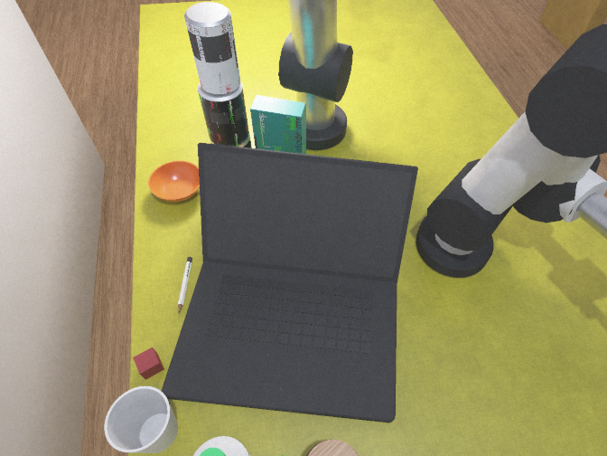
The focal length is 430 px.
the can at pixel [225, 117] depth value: 73.9cm.
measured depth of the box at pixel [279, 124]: 77.0cm.
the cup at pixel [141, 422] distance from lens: 62.0cm.
